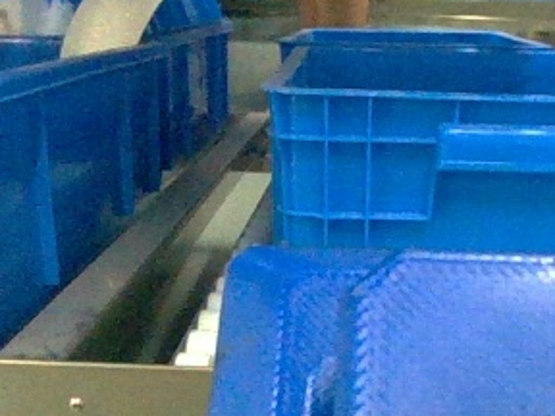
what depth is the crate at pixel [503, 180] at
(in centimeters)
48.3 cm.
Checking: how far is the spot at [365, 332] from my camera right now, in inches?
2.5 in.
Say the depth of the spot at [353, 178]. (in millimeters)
493 mm.
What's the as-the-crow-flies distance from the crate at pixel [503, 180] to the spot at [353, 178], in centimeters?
9.4 cm.
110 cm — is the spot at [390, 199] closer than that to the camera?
Yes.
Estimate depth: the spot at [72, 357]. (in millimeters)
485 mm.
